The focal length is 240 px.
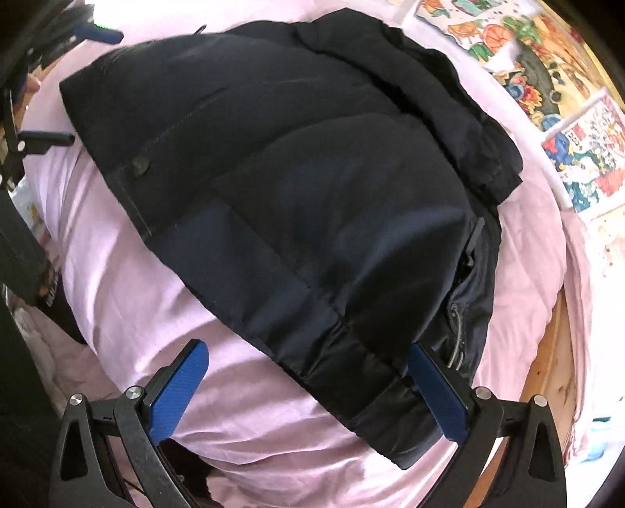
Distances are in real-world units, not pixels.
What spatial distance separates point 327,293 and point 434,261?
66mm

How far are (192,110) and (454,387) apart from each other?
175mm

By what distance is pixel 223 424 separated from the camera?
118mm

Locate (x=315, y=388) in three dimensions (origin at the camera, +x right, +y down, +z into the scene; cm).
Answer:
(0.3, 5.9, 11.0)

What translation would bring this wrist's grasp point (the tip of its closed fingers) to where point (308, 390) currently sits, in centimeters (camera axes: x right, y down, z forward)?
(-0.2, 2.4, -1.8)

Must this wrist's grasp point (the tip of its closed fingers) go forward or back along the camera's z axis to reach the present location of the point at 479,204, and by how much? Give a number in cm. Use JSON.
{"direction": "forward", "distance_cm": 13.3}

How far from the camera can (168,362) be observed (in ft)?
0.397

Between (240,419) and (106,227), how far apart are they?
151 mm

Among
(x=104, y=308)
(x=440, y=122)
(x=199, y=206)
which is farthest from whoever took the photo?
(x=440, y=122)

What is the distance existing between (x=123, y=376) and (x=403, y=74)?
50.8 cm

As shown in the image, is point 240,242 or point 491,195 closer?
point 240,242

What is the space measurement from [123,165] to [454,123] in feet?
1.306

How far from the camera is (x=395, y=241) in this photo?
12.2 centimetres

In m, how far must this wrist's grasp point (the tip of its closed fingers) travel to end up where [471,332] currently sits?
0.120

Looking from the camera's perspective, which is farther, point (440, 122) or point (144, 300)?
point (440, 122)

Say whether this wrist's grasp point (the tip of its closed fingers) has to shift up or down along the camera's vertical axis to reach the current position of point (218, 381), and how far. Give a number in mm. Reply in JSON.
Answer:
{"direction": "down", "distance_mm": 28}

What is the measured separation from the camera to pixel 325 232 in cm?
11.3

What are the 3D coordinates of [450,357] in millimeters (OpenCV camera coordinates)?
(85, 52, 119)

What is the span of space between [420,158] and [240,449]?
21.6cm

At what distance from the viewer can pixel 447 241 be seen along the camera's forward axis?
127 mm

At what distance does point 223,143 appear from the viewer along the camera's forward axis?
0.097 meters

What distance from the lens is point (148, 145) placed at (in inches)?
3.53

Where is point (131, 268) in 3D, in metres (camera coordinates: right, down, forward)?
(-0.109, -0.001, 0.118)

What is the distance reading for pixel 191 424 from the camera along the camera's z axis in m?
0.116

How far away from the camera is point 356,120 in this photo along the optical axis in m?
0.112

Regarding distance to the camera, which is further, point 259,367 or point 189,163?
point 259,367

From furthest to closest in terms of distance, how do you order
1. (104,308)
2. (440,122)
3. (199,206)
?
(440,122) > (104,308) > (199,206)
